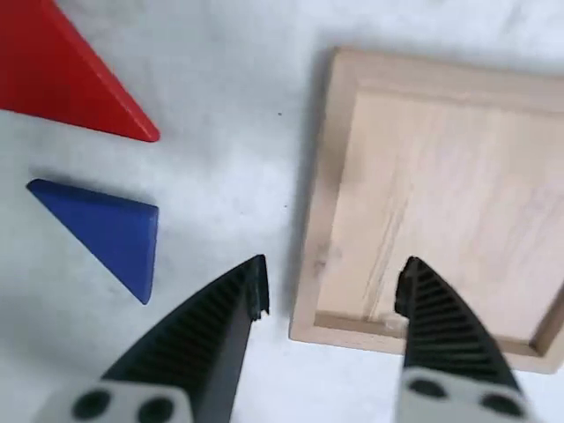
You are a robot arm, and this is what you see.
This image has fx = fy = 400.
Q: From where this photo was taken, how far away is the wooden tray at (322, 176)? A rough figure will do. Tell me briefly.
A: The distance from the camera to the wooden tray at (322, 176) is 0.15 m.
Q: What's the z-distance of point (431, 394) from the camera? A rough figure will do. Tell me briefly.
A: Point (431, 394) is at a depth of 0.07 m.
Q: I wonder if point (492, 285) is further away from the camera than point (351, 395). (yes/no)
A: No
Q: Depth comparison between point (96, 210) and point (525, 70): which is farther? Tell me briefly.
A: Between point (525, 70) and point (96, 210), the one that lies farther from the camera is point (96, 210).
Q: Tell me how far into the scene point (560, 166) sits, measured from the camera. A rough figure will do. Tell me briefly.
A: Along the camera's viewing axis, point (560, 166) is 0.15 m out.
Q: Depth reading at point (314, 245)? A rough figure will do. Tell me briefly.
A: Relative to the camera, point (314, 245) sits at a depth of 0.17 m.
